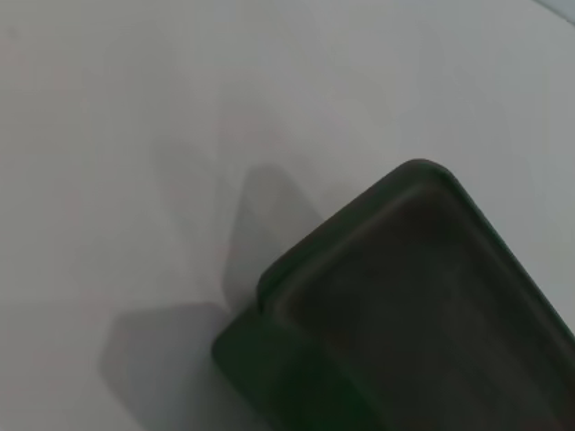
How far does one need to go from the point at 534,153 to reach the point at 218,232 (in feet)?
0.683

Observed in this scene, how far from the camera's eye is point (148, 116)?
23.7 cm

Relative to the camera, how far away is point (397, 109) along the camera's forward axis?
329 millimetres

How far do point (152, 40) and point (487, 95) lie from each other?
0.188 meters

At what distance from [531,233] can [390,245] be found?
164mm

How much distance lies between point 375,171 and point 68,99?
125 millimetres

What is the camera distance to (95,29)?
0.768 feet

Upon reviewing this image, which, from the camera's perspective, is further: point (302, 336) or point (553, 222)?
point (553, 222)

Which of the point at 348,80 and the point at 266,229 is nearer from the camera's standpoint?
the point at 266,229

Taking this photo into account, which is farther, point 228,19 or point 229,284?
point 228,19

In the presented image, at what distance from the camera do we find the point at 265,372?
0.213 meters

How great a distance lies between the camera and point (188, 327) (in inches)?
8.73

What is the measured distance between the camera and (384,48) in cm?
33.7

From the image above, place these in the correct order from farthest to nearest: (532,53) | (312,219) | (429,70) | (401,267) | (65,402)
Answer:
(532,53), (429,70), (312,219), (401,267), (65,402)

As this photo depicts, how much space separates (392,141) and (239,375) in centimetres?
13.6

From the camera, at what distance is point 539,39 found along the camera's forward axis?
44.4 cm

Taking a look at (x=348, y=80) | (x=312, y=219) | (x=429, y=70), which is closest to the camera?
(x=312, y=219)

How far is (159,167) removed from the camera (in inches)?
9.18

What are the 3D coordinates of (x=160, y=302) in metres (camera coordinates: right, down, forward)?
(-0.033, 0.023, 0.218)

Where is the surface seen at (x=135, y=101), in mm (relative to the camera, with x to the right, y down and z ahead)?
(-43, -32, 236)

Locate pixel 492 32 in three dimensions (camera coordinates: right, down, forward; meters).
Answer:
(0.098, -0.088, 0.409)

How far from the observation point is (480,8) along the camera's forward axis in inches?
16.11

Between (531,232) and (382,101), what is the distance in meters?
0.098
